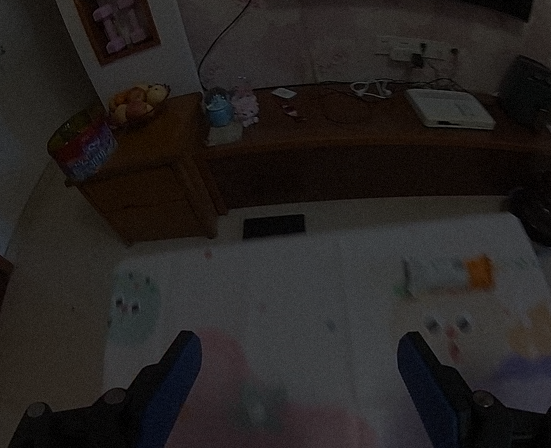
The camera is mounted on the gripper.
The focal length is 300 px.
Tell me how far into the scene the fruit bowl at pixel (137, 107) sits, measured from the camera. roughly 949 millimeters
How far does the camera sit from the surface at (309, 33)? roughly 1041 millimeters
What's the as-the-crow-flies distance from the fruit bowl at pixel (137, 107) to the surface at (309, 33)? roughly 708 millimeters
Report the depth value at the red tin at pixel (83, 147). roughly 829 millimeters
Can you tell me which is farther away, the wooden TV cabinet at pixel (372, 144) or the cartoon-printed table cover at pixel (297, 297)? the wooden TV cabinet
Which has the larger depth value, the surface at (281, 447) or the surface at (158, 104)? the surface at (158, 104)
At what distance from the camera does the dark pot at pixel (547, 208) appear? roughly 877 millimeters
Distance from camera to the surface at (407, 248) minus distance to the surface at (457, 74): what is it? roughly -715 millimeters
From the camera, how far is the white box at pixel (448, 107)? roughly 1001 millimeters
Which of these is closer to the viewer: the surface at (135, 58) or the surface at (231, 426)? the surface at (231, 426)
